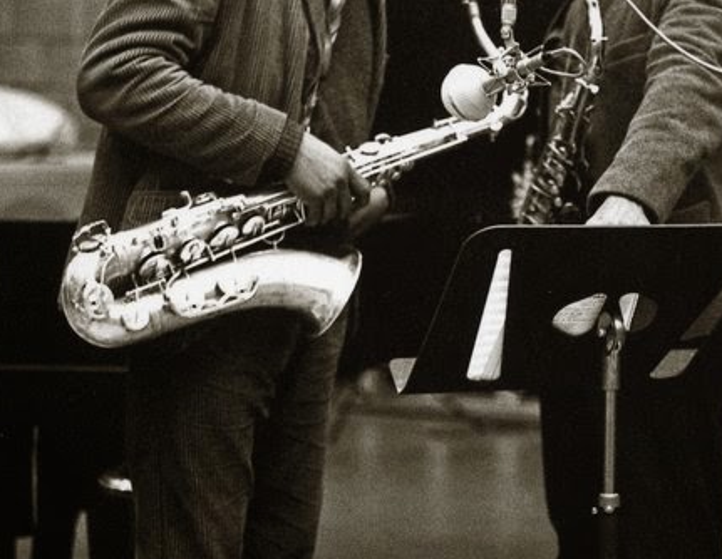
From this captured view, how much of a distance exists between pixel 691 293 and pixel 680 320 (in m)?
0.05

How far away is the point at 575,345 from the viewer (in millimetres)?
2894

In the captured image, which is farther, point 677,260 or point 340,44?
point 340,44

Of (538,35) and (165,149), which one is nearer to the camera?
(165,149)

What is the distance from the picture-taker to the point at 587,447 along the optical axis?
3.69m

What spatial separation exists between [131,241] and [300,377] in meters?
0.35

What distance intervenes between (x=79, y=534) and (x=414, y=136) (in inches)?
119

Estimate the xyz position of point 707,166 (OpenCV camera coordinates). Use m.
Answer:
(0.53, -0.17, 3.52)

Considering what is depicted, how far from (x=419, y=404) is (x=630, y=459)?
4.49m

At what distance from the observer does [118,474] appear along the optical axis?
4137 mm

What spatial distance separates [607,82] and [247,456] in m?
0.84

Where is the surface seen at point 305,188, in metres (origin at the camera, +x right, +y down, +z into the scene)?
(-0.08, -0.13, 3.20)

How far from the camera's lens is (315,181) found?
3.19 meters

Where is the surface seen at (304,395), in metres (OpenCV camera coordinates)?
(-0.08, 0.17, 3.40)

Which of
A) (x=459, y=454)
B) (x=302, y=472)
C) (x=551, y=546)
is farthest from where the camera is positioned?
(x=459, y=454)

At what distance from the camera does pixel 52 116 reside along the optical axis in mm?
6435

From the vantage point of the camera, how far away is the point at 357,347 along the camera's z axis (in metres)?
4.37

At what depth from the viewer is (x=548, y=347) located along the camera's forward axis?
2.88 m

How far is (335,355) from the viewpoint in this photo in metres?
3.46

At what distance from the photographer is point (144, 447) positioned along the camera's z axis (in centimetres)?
329

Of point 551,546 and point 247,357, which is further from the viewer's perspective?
point 551,546

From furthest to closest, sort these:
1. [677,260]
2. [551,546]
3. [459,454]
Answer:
1. [459,454]
2. [551,546]
3. [677,260]

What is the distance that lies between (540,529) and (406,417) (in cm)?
190
